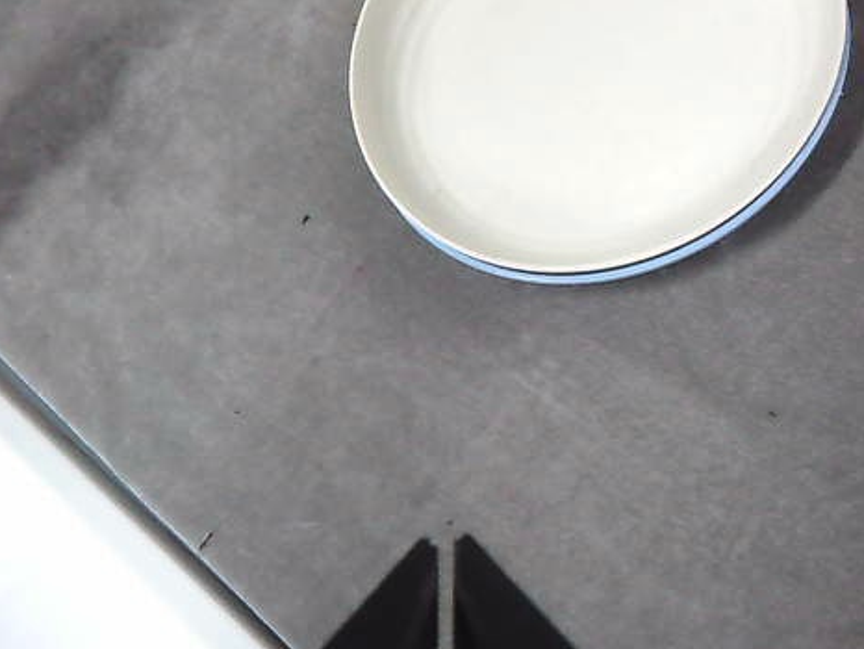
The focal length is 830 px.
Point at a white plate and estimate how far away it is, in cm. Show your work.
Location: (597, 88)
Endpoints: (351, 103), (837, 103)
Span in the image = 837 - 351 = 486 px
Real span ≈ 20.1 cm
Distance from the camera = focal length * real span / span in the image = 830 * 20.1 / 486 = 34.3 cm
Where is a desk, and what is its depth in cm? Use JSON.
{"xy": [668, 516], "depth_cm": 31.1}
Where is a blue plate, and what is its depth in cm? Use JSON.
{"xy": [633, 269], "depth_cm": 32.4}
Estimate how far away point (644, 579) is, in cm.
30.7
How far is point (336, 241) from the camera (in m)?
0.397
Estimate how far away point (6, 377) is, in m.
0.444
